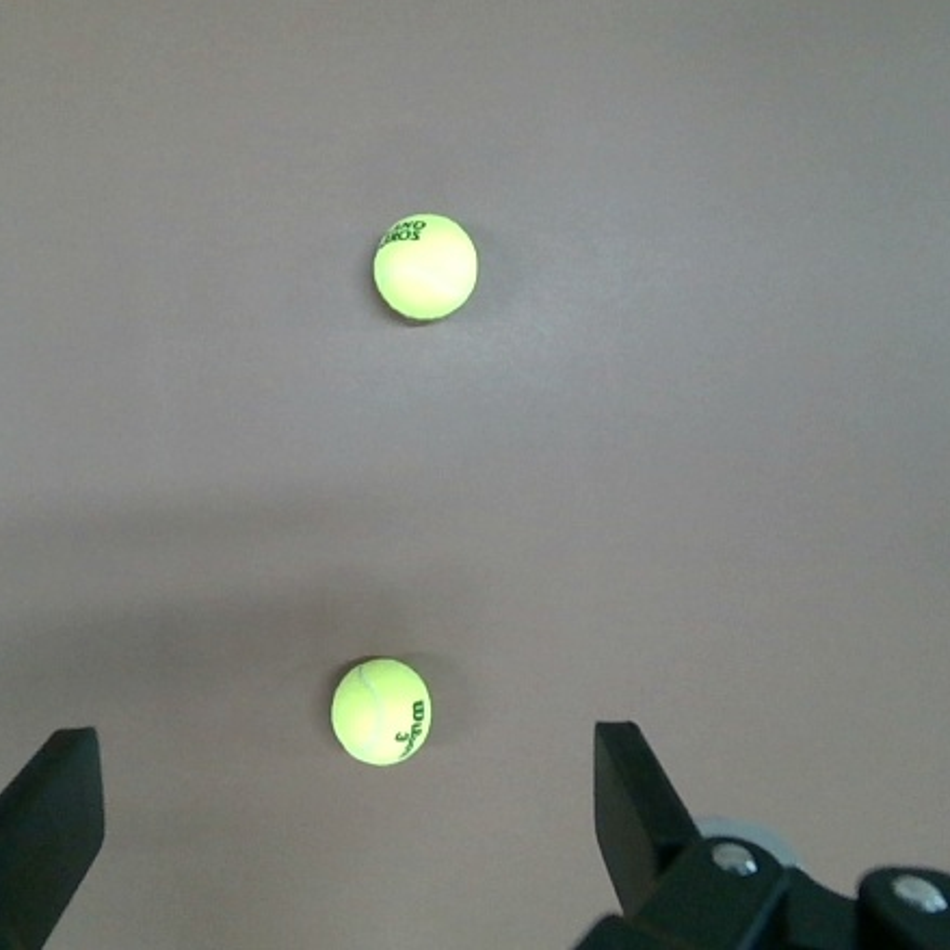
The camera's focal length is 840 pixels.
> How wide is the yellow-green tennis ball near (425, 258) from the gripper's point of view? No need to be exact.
It measures about 6 centimetres.
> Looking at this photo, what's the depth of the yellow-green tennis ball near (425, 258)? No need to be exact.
Somewhere near 52 centimetres.
